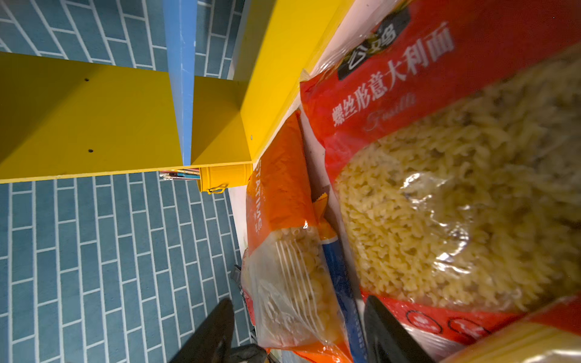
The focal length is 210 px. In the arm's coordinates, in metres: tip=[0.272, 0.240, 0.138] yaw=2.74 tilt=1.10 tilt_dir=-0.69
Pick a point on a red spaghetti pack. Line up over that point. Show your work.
Red spaghetti pack: at (444, 111)
Where the gripper would land: (410, 256)
Gap right in the image ≈ 0.012 m
Gap up in the image ≈ 0.083 m
Image right, in the arm's axes = (cos(yaw), sin(yaw)) = (cos(2.74), sin(2.74)) = (-0.920, 0.391)
Image up, in the arm's axes = (-sin(yaw), cos(yaw)) = (-0.391, -0.920)
Move = gap right × image right + gap up × image up = 0.012 × (-0.920, 0.391) + 0.083 × (-0.391, -0.920) = (-0.043, -0.072) m
Target = tip + move = (0.272, 0.240) + (-0.043, -0.072) = (0.229, 0.168) m
Length of the move = √((-0.043)² + (-0.072)²) = 0.084 m
Lined up before the move (within 0.02 m)? 0.084 ≥ 0.02, so no
